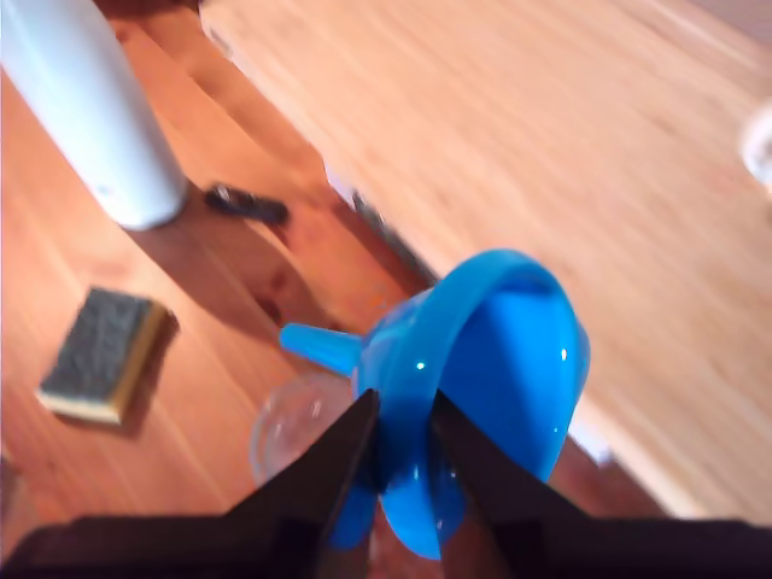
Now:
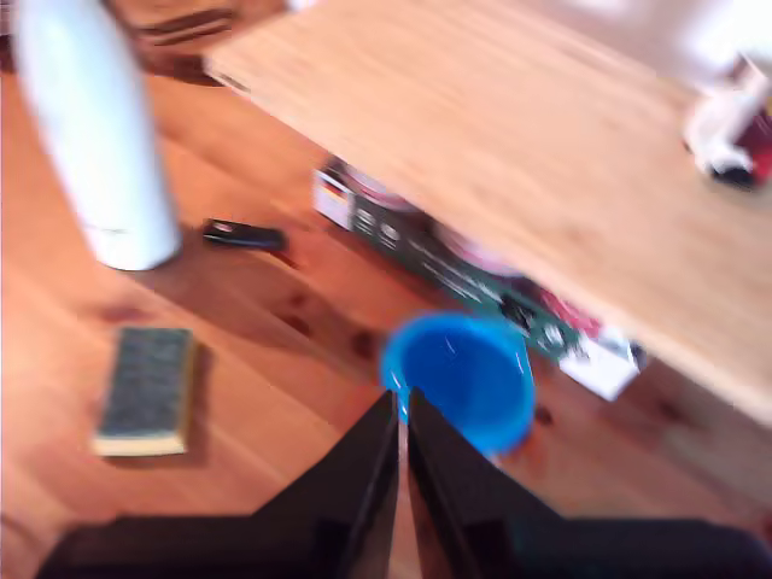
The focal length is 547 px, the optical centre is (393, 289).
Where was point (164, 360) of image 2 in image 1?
[119, 326]
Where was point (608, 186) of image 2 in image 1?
[619, 207]
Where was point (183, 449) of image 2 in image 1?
[118, 419]
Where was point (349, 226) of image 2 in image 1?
[354, 207]
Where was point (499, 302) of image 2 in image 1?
hidden
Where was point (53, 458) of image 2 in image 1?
[11, 402]
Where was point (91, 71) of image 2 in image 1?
[34, 32]
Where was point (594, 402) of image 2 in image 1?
[579, 460]
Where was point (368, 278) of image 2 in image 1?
[360, 267]
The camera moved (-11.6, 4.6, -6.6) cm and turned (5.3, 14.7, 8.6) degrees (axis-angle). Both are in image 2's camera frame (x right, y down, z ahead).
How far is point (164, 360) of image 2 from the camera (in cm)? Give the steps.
Match in image 1: (119, 326)
Lens distortion: small
With the camera's turn undone = (119, 326) rotated by (-5.3, -14.7, -8.6) degrees = (-78, 451)
Shift in x = -78 - 164 = -242 px
Pixels from centre = -78 - 393 = -471 px
Depth = (focal length * move right - pixels from centre * move ahead) / shift = (547 * (-11.6) - (-471) * (-6.6)) / (-242) = (-6345.2 - 3108.6) / (-242) = -9453.8 / (-242) = 39.1 cm
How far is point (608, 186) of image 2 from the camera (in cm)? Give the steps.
Match in image 1: (619, 207)
Lens distortion: small
With the camera's turn undone = (619, 207) rotated by (-5.3, -14.7, -8.6) degrees = (457, 242)
Shift in x = 457 - 608 = -151 px
Pixels from centre = 457 - 393 = 64 px
Depth = (focal length * move right - pixels from centre * move ahead) / shift = (547 * (-11.6) - 64 * (-6.6)) / (-151) = (-6345.2 - (-422.4)) / (-151) = -5922.8 / (-151) = 39.2 cm
